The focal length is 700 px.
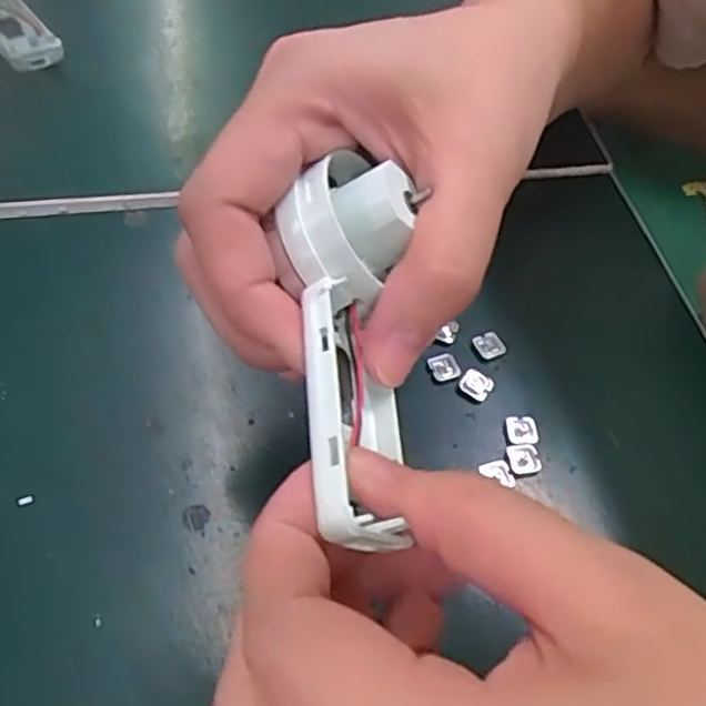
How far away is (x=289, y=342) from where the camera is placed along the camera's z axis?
0.504 feet

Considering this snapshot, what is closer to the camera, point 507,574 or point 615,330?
point 507,574

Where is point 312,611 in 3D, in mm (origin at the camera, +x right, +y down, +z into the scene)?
(-7, 42, 113)

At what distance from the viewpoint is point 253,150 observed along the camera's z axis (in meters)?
0.153

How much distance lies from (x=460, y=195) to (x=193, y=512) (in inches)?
4.89

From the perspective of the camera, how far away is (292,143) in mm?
155

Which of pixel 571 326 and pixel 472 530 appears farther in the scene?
pixel 571 326

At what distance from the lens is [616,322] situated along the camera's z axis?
0.278m

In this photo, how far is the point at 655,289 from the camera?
0.962ft

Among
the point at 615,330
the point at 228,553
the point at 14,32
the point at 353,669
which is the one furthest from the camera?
the point at 14,32

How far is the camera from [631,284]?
294 millimetres

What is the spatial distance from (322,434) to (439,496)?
0.087ft

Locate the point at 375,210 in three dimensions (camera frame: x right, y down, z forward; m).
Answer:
(0.005, -0.033, 0.161)

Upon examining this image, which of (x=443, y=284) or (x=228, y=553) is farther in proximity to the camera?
(x=228, y=553)

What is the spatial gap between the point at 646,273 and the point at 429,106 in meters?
0.176

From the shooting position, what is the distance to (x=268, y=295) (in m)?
0.154

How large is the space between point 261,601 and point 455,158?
10.4 cm

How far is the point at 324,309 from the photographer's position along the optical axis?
0.153 m

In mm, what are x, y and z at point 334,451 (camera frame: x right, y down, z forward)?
(-4, 20, 139)

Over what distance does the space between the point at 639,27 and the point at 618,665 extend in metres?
0.271

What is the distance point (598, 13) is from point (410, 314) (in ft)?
0.553

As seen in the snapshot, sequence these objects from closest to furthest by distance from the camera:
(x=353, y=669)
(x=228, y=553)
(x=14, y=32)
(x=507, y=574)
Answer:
(x=353, y=669), (x=507, y=574), (x=228, y=553), (x=14, y=32)

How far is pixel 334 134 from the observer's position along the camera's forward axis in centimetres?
16.0
